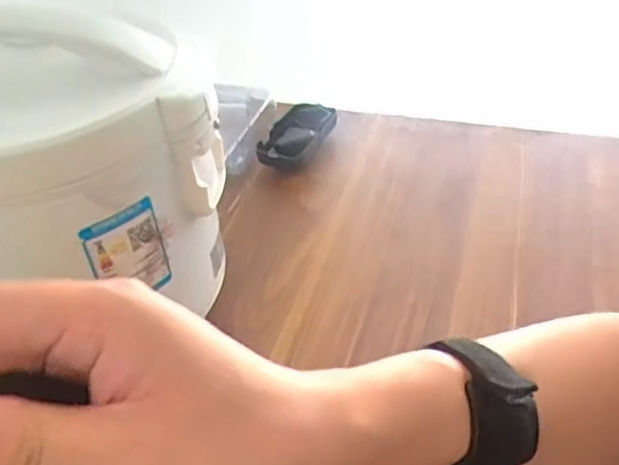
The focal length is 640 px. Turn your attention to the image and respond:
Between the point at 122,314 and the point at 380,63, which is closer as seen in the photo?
the point at 122,314

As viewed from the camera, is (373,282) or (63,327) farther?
(373,282)

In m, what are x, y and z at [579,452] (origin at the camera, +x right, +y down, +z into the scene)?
(0.134, 0.109, 0.316)

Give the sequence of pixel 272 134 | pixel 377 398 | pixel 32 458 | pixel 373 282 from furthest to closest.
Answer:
pixel 272 134
pixel 373 282
pixel 377 398
pixel 32 458

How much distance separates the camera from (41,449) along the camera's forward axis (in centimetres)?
17.8

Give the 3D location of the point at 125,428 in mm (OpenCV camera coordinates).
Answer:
(-54, 57, 185)

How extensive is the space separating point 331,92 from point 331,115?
7.60 inches

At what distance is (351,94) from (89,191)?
575 millimetres

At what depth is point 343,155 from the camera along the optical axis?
67.3cm

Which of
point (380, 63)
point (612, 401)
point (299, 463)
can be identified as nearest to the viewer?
point (299, 463)

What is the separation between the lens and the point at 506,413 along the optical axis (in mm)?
264

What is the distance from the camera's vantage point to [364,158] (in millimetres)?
663

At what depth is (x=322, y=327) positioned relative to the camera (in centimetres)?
48.9

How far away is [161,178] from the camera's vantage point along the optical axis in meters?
0.386

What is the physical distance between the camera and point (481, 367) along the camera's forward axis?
0.895 feet

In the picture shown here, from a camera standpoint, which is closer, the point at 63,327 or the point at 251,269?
the point at 63,327

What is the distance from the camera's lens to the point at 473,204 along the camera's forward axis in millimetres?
598

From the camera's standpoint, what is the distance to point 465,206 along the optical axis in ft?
1.957

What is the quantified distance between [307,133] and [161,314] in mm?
494

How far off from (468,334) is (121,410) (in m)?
0.370

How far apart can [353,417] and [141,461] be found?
0.078 meters

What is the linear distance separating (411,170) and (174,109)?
0.337m

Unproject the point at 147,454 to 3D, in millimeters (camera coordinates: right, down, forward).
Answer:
(-47, 65, 187)
